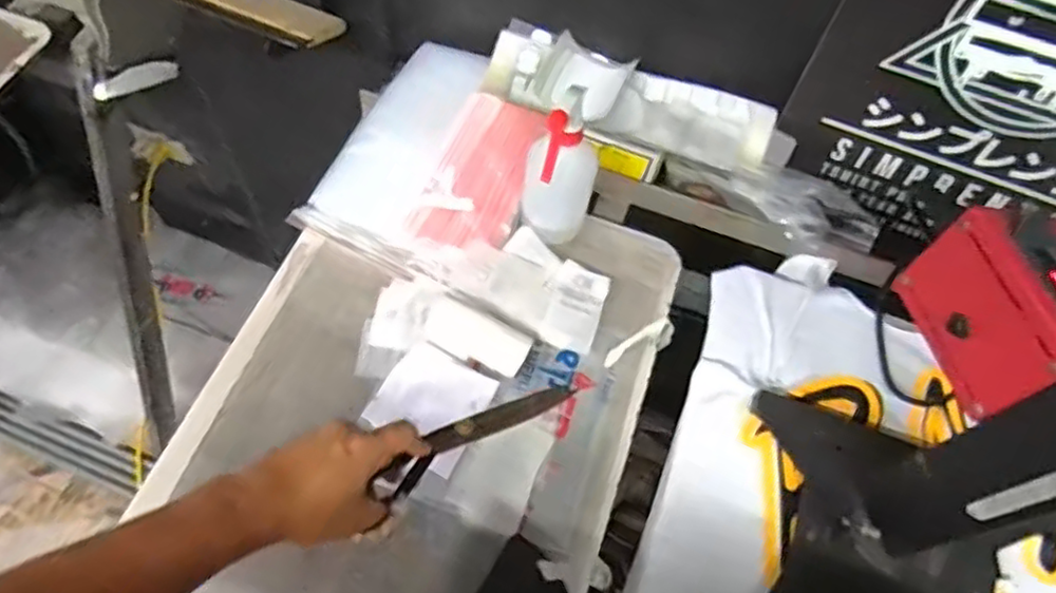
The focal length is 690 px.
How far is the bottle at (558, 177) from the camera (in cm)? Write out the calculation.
Edges: (568, 114), (539, 237)
True size ≈ 12.5 cm
Apparent size = √((568 − 539)² + (237 − 114)²) = 126 px
Depth = focal length × true size / apparent size = 690 × 12.5 / 126 = 68.5 cm
